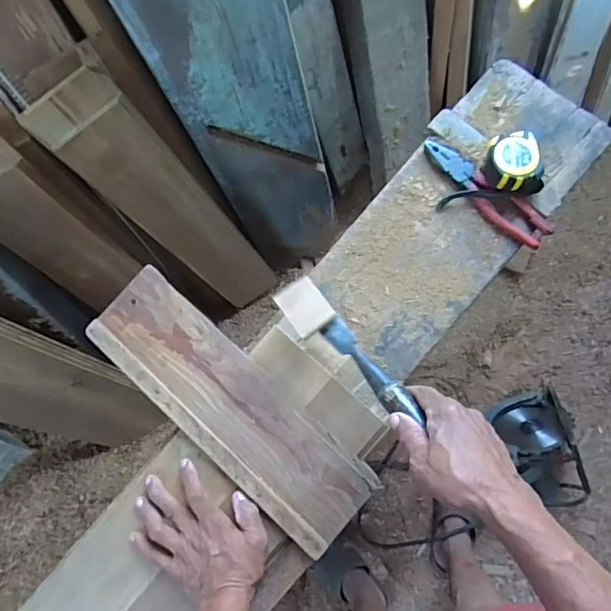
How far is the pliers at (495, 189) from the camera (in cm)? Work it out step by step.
Edge pixels: (425, 154), (540, 154)
True size parallel to the image plane ≈ 15.0 cm
Size in pixels = 540 - 425 = 115 px
Focal length ≈ 500 px
Depth = focal length * true size / size in pixels = 500 * 15.0 / 115 = 65.2 cm
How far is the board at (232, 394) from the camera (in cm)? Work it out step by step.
Edge pixels: (113, 299), (348, 523)
True size parallel to the image plane ≈ 39.5 cm
Size in pixels = sqrt((348 - 113)^2 + (523 - 299)^2) = 325 px
Depth = focal length * true size / size in pixels = 500 * 39.5 / 325 = 60.8 cm
